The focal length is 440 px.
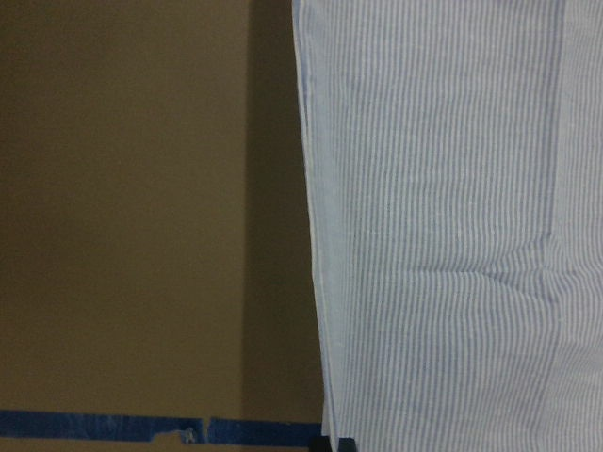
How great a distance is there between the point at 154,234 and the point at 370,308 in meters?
0.09

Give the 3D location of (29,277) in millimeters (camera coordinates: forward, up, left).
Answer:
(161, -18, 100)

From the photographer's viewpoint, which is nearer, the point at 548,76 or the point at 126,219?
the point at 126,219

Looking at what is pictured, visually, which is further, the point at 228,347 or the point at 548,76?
the point at 548,76

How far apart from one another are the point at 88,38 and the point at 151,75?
26 millimetres

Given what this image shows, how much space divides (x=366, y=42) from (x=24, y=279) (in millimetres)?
162

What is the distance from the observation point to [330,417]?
6.61 inches

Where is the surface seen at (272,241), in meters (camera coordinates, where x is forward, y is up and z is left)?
(0.176, -0.005, 0.012)

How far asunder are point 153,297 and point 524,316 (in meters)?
0.16

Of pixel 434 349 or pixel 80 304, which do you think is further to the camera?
pixel 434 349

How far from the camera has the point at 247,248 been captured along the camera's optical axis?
0.17 m

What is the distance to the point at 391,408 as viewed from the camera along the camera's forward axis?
18.4cm

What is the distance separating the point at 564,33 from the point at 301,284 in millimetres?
165

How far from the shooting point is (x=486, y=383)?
189 millimetres

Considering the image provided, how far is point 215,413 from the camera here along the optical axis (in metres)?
0.17

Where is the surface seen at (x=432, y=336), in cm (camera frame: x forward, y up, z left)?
(18.6, -4.6, -5.5)

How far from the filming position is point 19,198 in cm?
16.0

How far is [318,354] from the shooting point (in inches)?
7.06

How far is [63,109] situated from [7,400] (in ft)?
0.36

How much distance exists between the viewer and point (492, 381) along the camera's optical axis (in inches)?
7.47

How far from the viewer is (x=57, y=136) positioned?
16.2cm
